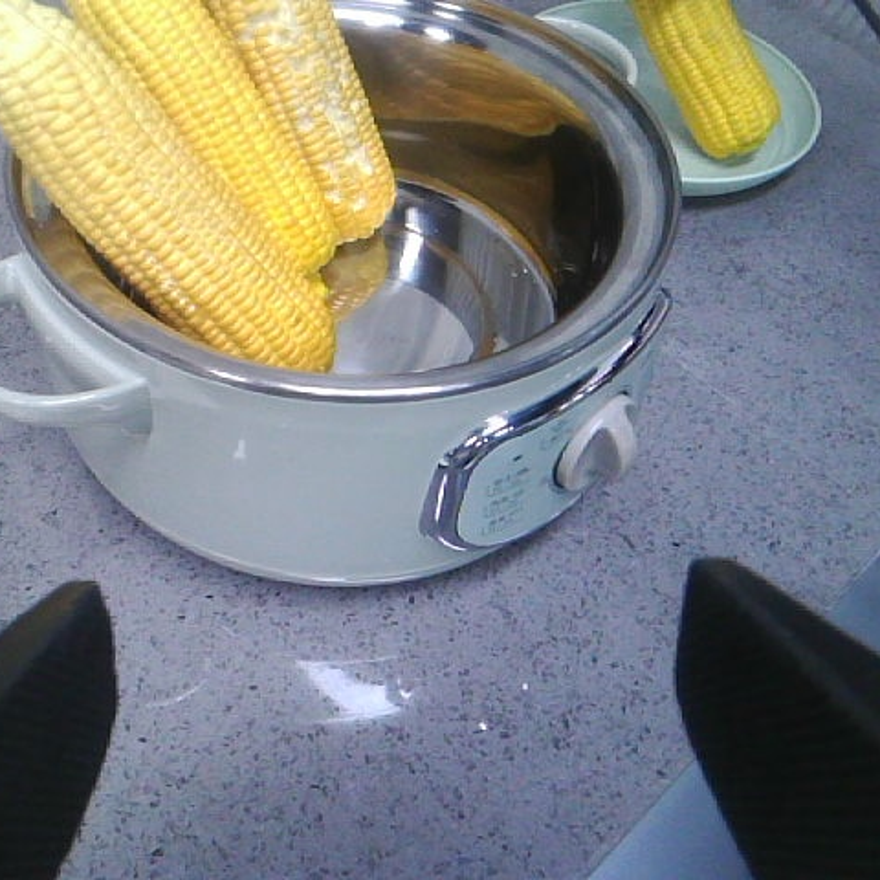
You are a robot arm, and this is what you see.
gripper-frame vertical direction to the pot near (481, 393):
down
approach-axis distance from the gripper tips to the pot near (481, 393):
5.9 inches
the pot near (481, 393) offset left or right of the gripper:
1.1 inches right
